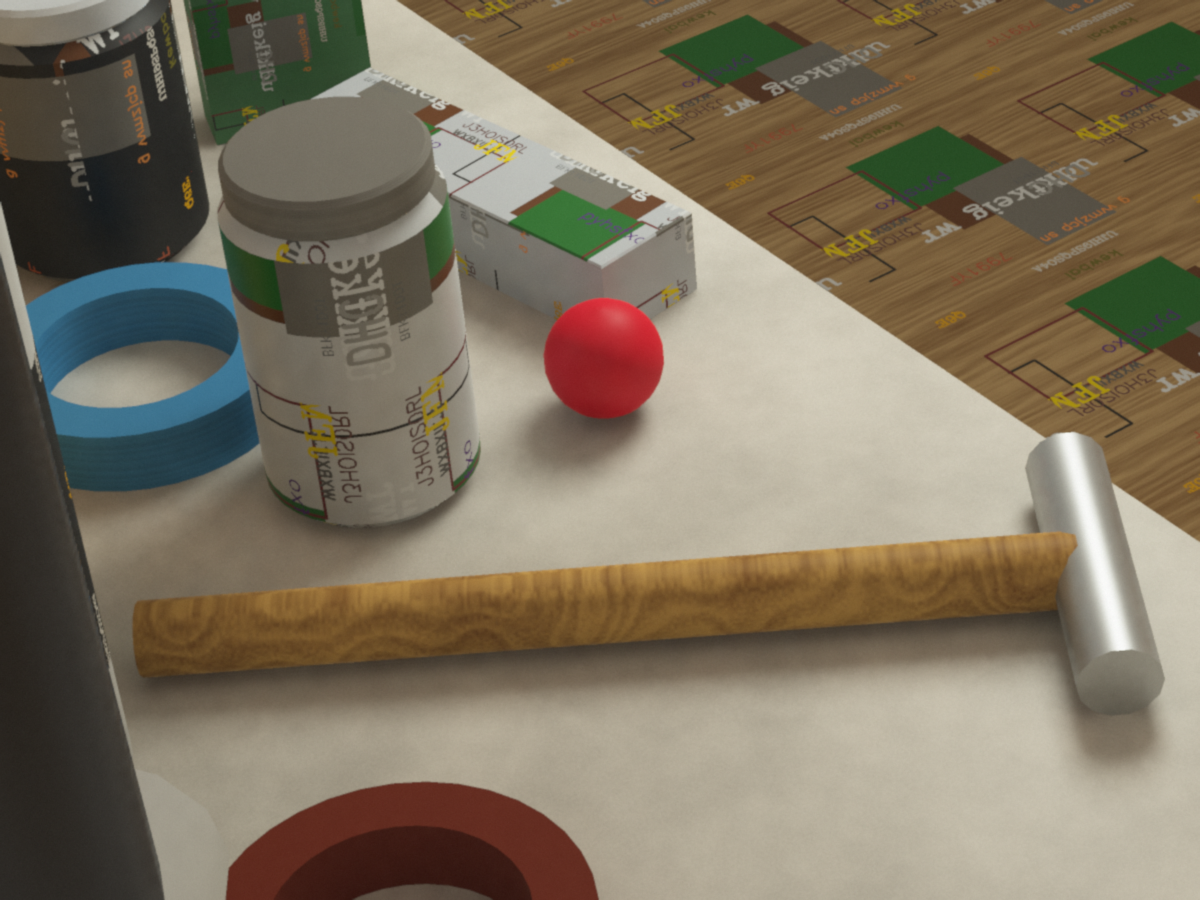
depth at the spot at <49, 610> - 54 cm
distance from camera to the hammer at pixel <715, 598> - 90 cm
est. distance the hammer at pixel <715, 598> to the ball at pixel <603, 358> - 12 cm
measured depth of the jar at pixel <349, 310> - 91 cm
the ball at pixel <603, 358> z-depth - 98 cm
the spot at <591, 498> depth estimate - 98 cm
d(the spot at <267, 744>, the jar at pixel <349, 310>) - 14 cm
